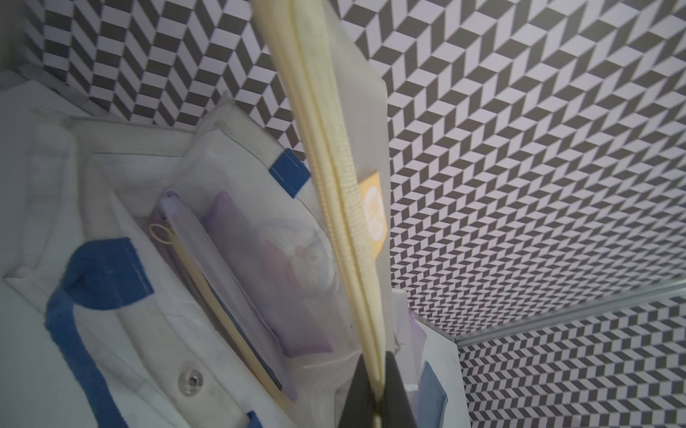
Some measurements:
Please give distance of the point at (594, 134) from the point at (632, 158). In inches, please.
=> 3.6 in
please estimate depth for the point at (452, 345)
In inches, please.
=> 34.1 in
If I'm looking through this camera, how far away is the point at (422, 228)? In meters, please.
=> 0.524 m
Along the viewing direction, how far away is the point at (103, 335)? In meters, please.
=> 0.147 m
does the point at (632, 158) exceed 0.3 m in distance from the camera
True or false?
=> True
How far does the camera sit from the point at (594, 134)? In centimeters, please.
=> 37.2 cm
